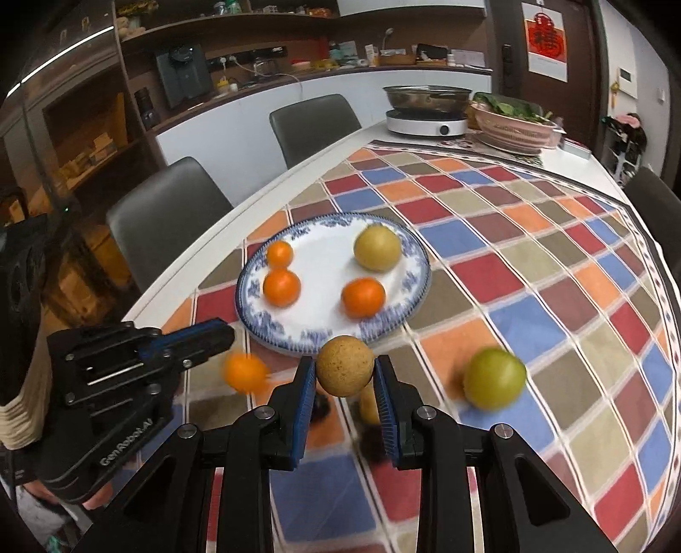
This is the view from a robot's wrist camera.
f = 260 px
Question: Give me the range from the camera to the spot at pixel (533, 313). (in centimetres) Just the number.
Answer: 21.6

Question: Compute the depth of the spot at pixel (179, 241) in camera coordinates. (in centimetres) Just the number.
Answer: 68.4

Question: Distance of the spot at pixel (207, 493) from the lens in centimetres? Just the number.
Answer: 5.0

